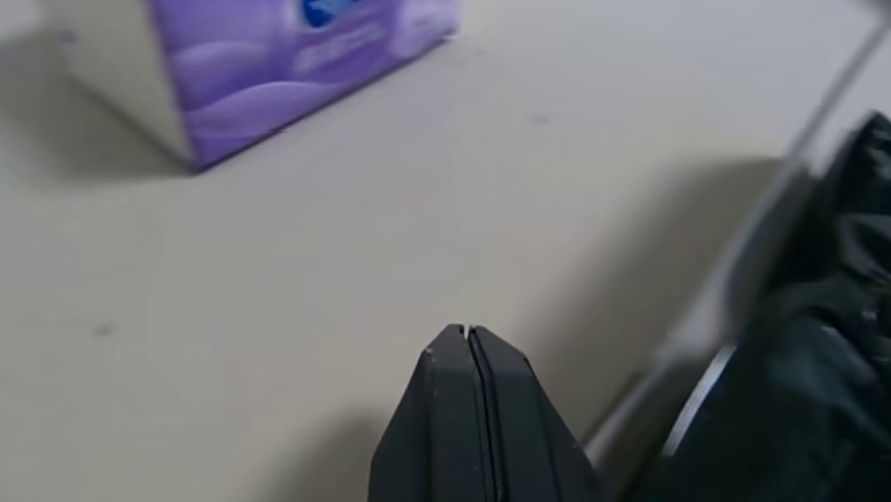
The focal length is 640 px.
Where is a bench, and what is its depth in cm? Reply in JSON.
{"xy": [261, 295], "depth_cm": 17.4}
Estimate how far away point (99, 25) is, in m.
0.189
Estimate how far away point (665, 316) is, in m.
0.166
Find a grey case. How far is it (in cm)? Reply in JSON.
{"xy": [650, 410], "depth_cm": 14.9}
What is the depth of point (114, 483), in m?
0.142
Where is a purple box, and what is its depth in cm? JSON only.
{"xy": [278, 29], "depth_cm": 19.0}
